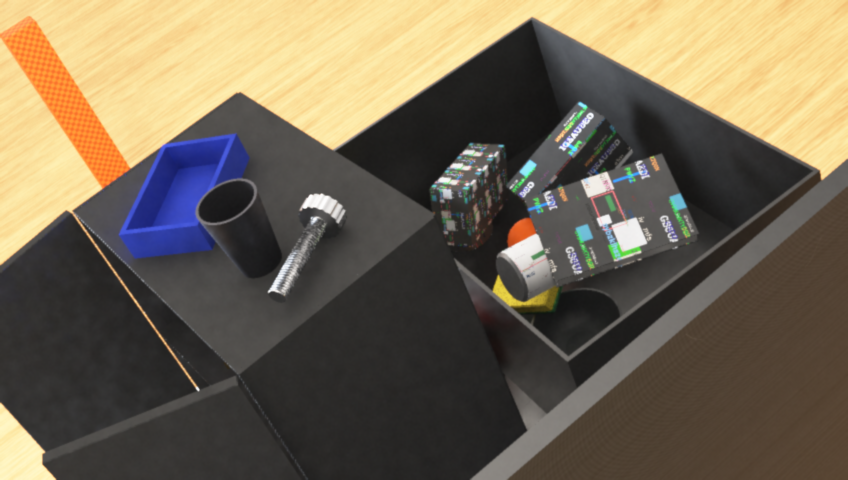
| sensor-to-book at pixel (x=611, y=220) distance | 1.54 meters |
| sensor-to-cup at pixel (x=242, y=231) distance | 1.18 meters |
| sensor-to-box at pixel (x=571, y=154) distance | 1.67 meters |
| sensor-to-bolt at pixel (x=316, y=226) distance | 1.21 meters |
| sensor-to-spot at (x=686, y=135) distance | 1.65 meters |
